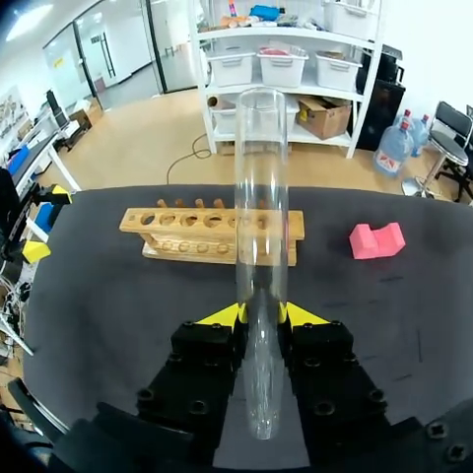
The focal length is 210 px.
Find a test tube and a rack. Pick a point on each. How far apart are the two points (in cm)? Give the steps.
Test tube: at (260, 110), depth ≈ 8.9 cm
Rack: at (308, 86), depth ≈ 111.9 cm
Difference in the image plane ≈ 92.4 cm
Depth difference = 111.9 - 8.9 = 103.0 cm
Distance = sqrt(difference in the image plane^2 + depth difference^2) = sqrt(92.4^2 + 103.0^2) = 138.4 cm
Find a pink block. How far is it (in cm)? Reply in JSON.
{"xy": [390, 238], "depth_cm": 28.5}
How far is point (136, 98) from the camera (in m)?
2.65
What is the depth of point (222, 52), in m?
0.96
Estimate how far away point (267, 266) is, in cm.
9.2
